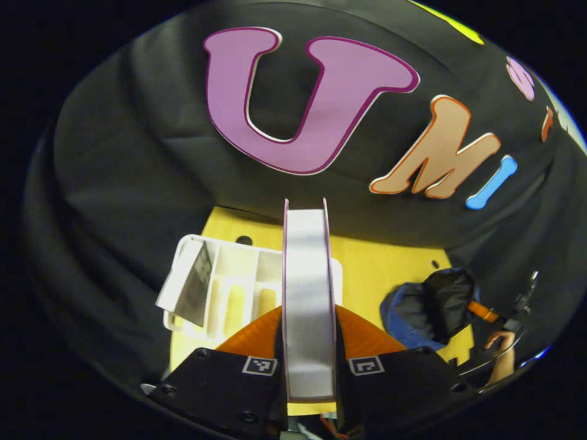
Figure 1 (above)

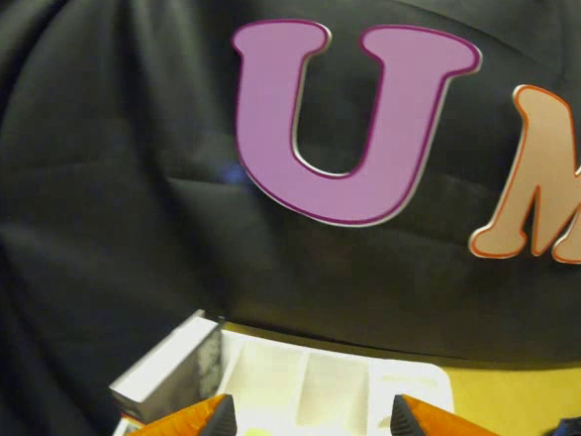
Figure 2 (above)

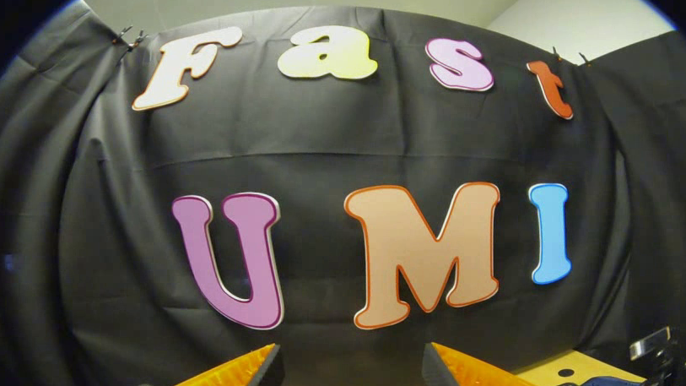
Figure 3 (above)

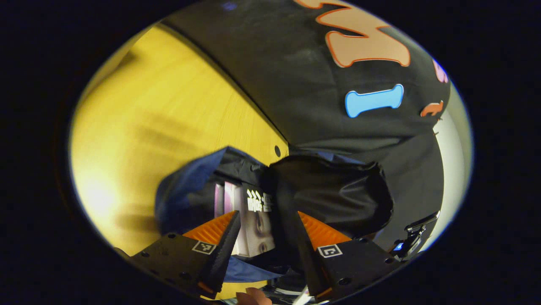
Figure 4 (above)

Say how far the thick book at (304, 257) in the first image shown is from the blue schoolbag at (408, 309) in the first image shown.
24.8 inches.

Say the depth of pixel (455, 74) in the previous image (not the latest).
26.3 inches.

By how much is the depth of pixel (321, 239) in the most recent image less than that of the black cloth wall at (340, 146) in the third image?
19.1 inches.

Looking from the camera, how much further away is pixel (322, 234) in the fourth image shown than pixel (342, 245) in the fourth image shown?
1.2 inches.

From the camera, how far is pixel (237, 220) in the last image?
5.0 inches.

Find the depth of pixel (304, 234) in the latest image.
3.7 inches.

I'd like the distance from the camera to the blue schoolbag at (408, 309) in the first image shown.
20.4 inches.

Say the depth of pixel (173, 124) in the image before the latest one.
22.1 inches.

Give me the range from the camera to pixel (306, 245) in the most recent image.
3.1 inches.

